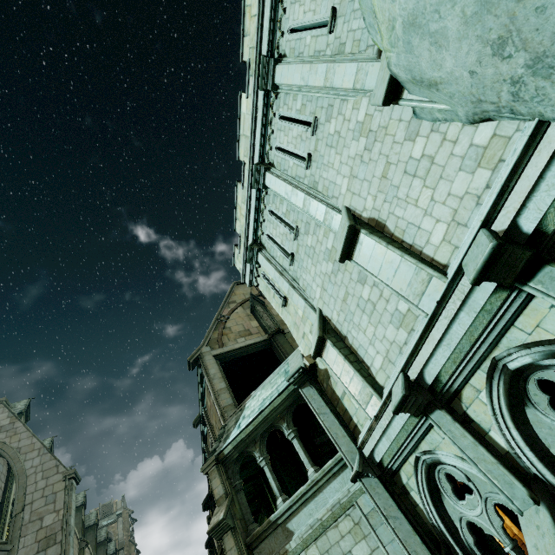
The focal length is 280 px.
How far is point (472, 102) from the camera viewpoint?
366 cm

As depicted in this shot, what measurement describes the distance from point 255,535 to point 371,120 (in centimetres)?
1171

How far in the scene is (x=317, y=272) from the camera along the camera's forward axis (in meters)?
8.84

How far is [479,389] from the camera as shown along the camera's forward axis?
4832 millimetres

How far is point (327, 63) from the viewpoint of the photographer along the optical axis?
677 cm

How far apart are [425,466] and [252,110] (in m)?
12.0

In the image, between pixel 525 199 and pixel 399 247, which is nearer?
pixel 525 199

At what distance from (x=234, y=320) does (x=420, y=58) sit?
51.9ft

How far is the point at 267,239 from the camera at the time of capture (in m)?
11.8

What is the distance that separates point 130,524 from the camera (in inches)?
1865

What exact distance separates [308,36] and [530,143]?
680 centimetres

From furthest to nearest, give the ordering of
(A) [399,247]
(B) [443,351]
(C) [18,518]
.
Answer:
(C) [18,518], (A) [399,247], (B) [443,351]

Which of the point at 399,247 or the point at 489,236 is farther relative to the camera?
the point at 399,247

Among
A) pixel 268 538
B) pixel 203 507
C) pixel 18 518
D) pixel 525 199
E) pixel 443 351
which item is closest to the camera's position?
pixel 525 199

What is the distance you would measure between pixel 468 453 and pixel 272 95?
1100 cm

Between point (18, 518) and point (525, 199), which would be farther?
point (18, 518)

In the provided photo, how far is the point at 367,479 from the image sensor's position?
7105mm

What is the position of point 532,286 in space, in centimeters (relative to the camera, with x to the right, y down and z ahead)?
(343, 12, 373)

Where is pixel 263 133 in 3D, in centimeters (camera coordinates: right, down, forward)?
(-53, -533, 1025)

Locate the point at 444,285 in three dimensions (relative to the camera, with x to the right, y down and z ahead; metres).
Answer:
(2.83, 0.14, 4.71)

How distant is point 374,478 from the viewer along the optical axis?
23.0 feet

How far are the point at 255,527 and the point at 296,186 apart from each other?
10.8 m

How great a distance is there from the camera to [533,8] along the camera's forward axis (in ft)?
8.45
